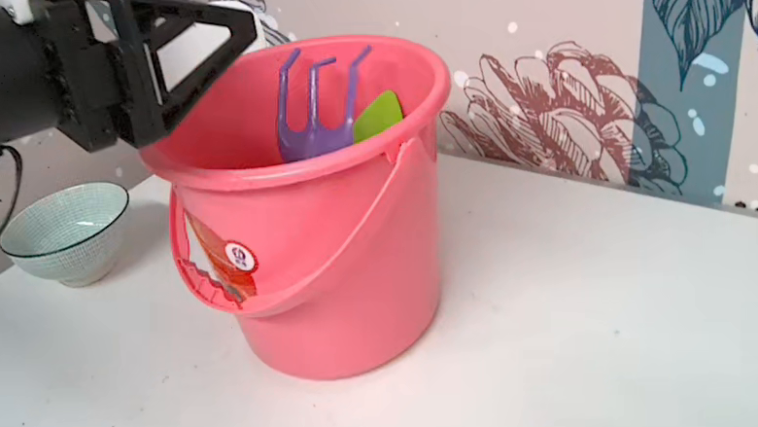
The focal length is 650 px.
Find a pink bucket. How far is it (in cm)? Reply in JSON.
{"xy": [333, 275], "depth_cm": 39.3}
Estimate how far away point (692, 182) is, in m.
0.63
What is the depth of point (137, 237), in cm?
67.1
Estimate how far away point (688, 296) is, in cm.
49.3
